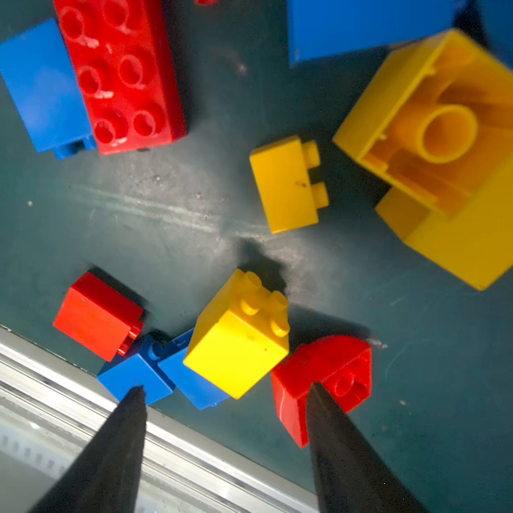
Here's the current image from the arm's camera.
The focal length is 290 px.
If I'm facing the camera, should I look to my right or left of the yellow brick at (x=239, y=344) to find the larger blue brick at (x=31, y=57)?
right
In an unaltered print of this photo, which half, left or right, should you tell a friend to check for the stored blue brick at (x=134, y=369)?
left
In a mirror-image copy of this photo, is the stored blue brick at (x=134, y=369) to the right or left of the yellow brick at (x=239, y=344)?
right
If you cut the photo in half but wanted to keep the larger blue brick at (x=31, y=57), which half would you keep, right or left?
left
